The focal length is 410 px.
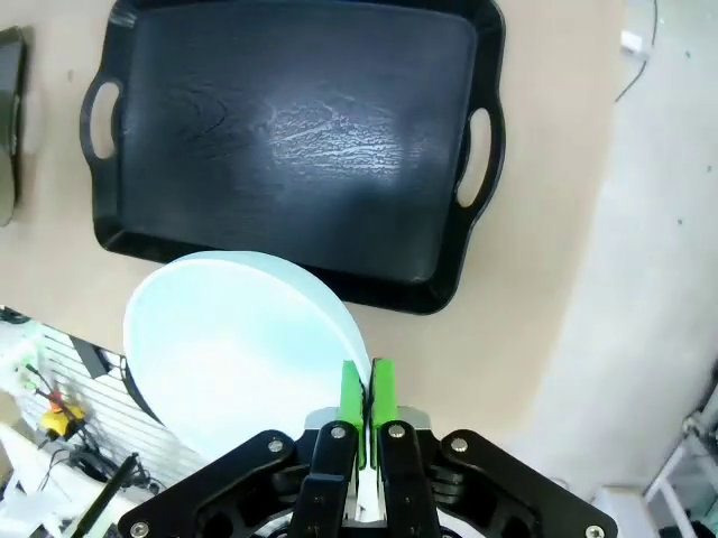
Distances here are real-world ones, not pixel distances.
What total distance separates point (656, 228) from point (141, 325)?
148.6cm

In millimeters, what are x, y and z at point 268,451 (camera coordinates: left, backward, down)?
(25, -98, 45)

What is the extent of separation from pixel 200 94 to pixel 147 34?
0.10m

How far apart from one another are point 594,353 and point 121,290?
1460 mm

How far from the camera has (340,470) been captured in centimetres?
9.0

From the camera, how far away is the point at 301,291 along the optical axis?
0.425 feet

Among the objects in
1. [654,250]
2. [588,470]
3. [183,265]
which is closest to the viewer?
[183,265]

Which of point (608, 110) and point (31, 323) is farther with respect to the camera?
point (31, 323)

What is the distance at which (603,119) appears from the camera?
0.31 metres

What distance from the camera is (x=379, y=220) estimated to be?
365 mm

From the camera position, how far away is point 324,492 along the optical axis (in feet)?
0.27

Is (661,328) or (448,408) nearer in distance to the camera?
(448,408)

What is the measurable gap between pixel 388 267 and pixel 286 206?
0.364ft

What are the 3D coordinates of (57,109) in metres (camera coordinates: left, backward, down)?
(0.380, -0.371, -0.209)

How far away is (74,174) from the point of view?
1.299 ft

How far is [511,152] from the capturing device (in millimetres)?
331

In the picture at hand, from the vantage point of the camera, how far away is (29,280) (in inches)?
18.25
